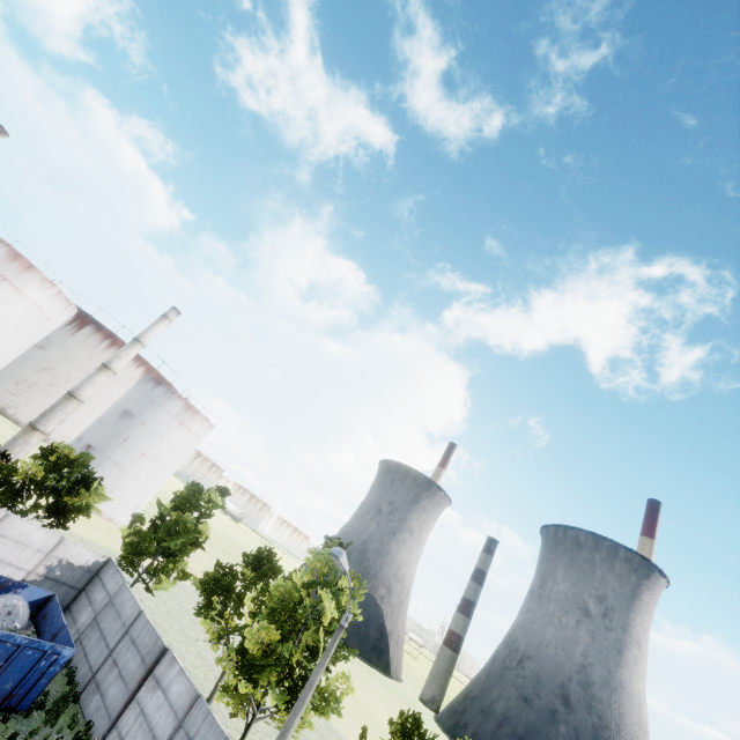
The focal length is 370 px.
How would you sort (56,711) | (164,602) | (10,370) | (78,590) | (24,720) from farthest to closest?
(10,370) → (164,602) → (78,590) → (56,711) → (24,720)

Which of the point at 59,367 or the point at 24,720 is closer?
the point at 24,720

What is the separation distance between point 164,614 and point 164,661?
1985 centimetres

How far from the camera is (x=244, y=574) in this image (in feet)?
72.5

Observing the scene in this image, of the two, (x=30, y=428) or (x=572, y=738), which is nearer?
(x=30, y=428)

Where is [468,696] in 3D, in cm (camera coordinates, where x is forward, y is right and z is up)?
(6850, 1830, -6047)

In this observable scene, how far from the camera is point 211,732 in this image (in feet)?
42.5

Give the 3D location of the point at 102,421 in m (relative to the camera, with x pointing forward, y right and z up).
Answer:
(50.09, -36.24, -6.97)

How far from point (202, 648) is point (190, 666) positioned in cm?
489

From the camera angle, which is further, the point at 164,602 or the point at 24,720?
the point at 164,602

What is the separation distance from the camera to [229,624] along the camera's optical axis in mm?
21109

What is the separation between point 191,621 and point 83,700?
20406 mm

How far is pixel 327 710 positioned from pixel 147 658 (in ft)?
26.3

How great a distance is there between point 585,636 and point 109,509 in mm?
80664

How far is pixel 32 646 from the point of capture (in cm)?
1348

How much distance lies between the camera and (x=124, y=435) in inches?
1928

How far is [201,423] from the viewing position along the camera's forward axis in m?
55.2

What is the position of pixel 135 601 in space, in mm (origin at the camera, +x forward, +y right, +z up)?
(18250, -11549, -11435)

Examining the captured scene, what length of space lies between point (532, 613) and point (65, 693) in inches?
3237

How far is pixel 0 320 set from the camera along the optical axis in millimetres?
38125

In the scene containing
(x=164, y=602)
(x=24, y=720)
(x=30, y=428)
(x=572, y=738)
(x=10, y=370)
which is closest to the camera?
(x=24, y=720)

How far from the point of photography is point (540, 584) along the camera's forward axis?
255 feet

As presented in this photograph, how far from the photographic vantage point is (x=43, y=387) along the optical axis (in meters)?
70.3
